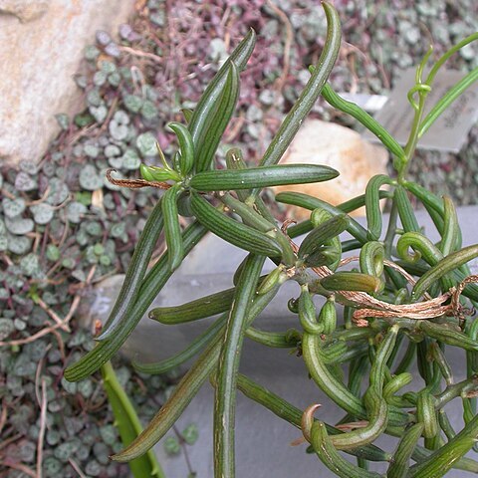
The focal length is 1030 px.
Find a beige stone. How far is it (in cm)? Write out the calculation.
Location: (337, 157)
Endpoints: (282, 163), (387, 156)
Span in the image = sqrt((387 - 282)**2 + (163 - 156)**2) = 105 px
Real span ~ 7.5 cm
Distance from the camera = focal length * real span / span in the image = 1030 * 7.5 / 105 = 73.6 cm
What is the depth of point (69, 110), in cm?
64.9
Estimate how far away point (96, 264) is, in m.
0.612
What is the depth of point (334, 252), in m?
0.332
